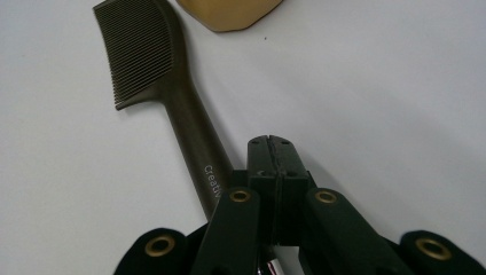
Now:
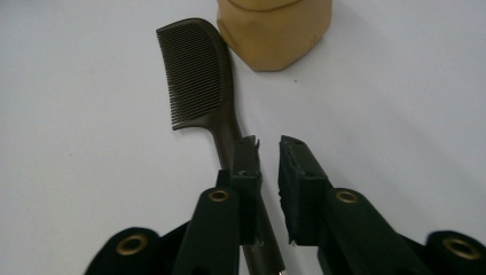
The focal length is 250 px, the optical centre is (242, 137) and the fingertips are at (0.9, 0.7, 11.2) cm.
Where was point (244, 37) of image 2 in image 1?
out of view
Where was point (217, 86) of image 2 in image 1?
[167, 52]
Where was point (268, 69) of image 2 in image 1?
[232, 28]
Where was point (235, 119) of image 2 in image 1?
[192, 86]
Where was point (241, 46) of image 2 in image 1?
[196, 3]
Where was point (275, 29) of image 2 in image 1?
out of view
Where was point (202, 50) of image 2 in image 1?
[147, 18]
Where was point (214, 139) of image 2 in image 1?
[168, 111]
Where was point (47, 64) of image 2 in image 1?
out of view
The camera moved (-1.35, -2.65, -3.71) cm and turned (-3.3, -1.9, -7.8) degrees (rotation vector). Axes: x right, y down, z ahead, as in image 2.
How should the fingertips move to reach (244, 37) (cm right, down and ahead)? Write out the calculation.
Same point in image 1: out of view, so can't triangulate
Estimated depth ≈ 16.1 cm
Right of the camera = (x - centre x) × depth / focal length = (244 - 242) × 16.1 / 250 = 0.1 cm
Down from the camera = (y - centre y) × depth / focal length = (37 - 137) × 16.1 / 250 = -6.4 cm
From the fingertips = (right, down, depth) - fingertips = (0.1, -6.4, 16.1) - (0.9, 0.7, 11.2) = (-0.8, -7.1, 4.9) cm
Between the fingers? no
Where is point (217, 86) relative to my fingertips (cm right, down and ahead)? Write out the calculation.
Same point in image 1: (167, 52)
Lens distortion: small
With the camera's turn undone = (167, 52) rotated by (3.3, 1.9, 7.8) degrees = (188, 27)
Parallax in y = 27 - 86 = -59 px
Pixels from centre = 27 - 137 = -110 px
Depth = (focal length × move down - pixels from centre × move ahead) / parallax = (250 × (-2.65) - (-110) × (-3.71)) / (-59) = (-662.5 - 408.1) / (-59) = -1070.6 / (-59) = 18.1 cm
Right of the camera = (x - centre x) × depth / focal length = (217 - 242) × 18.1 / 250 = -1.8 cm
Down from the camera = (y - centre y) × depth / focal length = (86 - 137) × 18.1 / 250 = -3.7 cm
From the fingertips = (right, down, depth) - fingertips = (-1.8, -3.7, 18.1) - (0.9, 0.7, 11.2) = (-2.7, -4.4, 6.9) cm
Between the fingers? no
